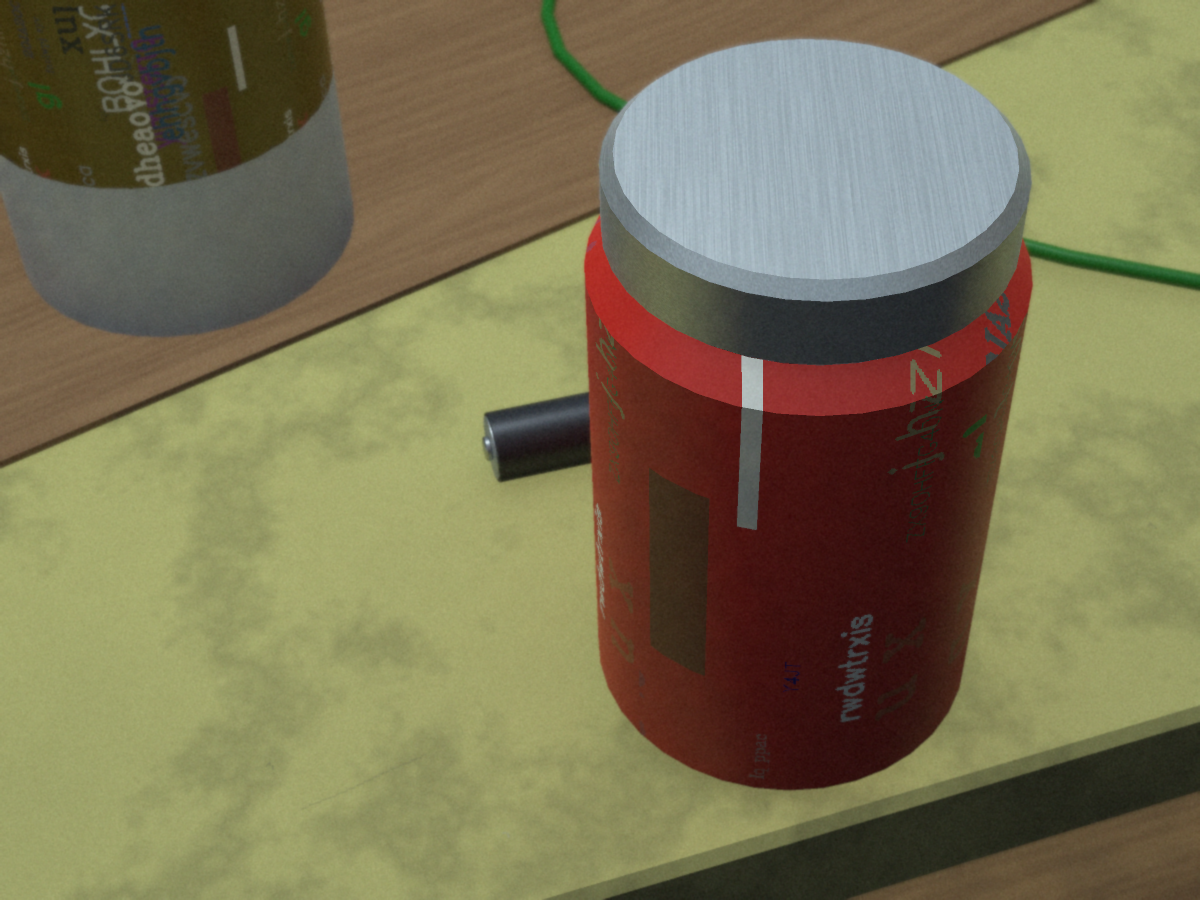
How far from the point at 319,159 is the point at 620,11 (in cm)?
12.5

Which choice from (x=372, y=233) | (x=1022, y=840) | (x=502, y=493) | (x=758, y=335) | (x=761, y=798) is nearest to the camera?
(x=758, y=335)

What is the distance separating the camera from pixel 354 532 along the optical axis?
36.7 cm

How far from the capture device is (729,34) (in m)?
0.48

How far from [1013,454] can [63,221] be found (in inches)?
7.91

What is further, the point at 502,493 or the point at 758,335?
the point at 502,493

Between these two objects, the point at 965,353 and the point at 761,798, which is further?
the point at 761,798

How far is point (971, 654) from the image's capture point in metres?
0.34

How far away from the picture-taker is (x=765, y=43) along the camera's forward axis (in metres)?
0.28

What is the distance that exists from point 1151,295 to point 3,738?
25.5 cm

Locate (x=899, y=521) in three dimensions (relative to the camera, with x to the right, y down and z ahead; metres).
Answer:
(0.043, 0.010, 0.271)

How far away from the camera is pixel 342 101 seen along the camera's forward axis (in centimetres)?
46.8

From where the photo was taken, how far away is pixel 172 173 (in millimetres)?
377

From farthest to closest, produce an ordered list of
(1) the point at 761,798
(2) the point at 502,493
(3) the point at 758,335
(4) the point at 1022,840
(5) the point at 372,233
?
(5) the point at 372,233, (2) the point at 502,493, (4) the point at 1022,840, (1) the point at 761,798, (3) the point at 758,335

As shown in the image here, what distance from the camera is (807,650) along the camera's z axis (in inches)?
11.34

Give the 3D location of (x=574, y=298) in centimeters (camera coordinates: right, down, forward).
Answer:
(-0.6, -3.4, 41.5)

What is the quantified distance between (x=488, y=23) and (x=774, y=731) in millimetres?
253

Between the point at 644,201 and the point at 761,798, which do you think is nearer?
the point at 644,201

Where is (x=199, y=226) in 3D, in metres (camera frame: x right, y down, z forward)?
(-0.083, -0.046, 0.388)

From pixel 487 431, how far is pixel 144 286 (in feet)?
0.28

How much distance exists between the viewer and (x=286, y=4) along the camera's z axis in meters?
0.37

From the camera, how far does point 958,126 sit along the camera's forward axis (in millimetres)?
265

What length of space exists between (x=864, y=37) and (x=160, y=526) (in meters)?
0.23
